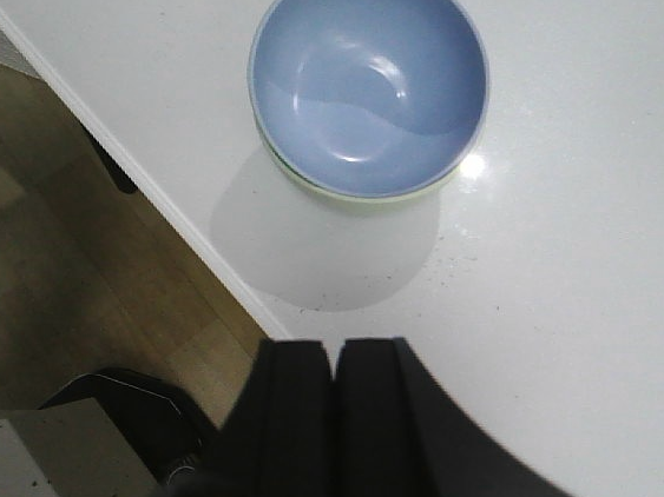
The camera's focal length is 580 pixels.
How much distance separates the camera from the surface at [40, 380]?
1092 mm.

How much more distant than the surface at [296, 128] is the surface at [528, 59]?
Looks like 60 mm.

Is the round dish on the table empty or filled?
It is empty.

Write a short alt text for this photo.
Blue bowl on a white table beneath a gripper

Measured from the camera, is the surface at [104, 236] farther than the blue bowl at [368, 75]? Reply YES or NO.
YES

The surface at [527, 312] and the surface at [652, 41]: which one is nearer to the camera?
The surface at [527, 312], it seems.

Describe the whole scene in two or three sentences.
A shiny blue bowl sits on a white tabletop that has some small dark specks on it. The dark fingers of a gripper reach in from the bottom of the view. Beyond the table's edge on the left, a brown wood-look floor is visible, with a black object and a pale, boxy shape in the lower corner.

